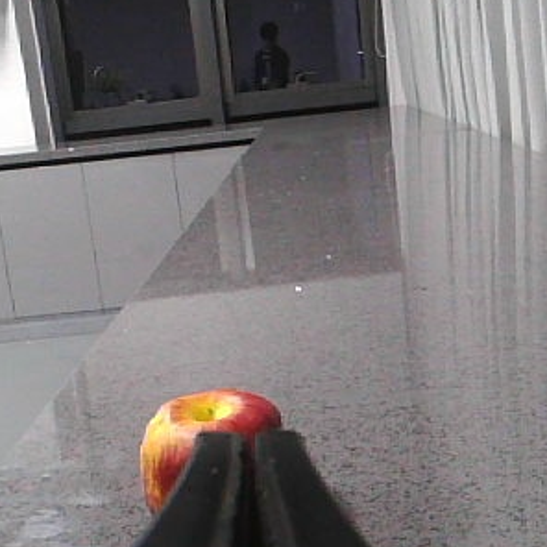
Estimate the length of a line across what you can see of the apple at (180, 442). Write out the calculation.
Real size ≈ 6.5 cm
Edge pixels: (140, 471), (252, 393)
Apparent size = sqrt((252 - 140)^2 + (471 - 393)^2) = 136 px
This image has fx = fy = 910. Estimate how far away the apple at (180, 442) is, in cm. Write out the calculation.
Distance from the camera = focal length * real size / apparent size = 910 * 6.5 / 136 = 43.5 cm
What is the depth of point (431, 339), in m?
0.711
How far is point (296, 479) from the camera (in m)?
0.106
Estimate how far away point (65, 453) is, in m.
0.569
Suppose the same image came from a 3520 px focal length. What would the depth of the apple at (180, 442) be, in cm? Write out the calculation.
Distance from the camera = focal length * real size / apparent size = 3520 * 6.5 / 136 = 168.2 cm
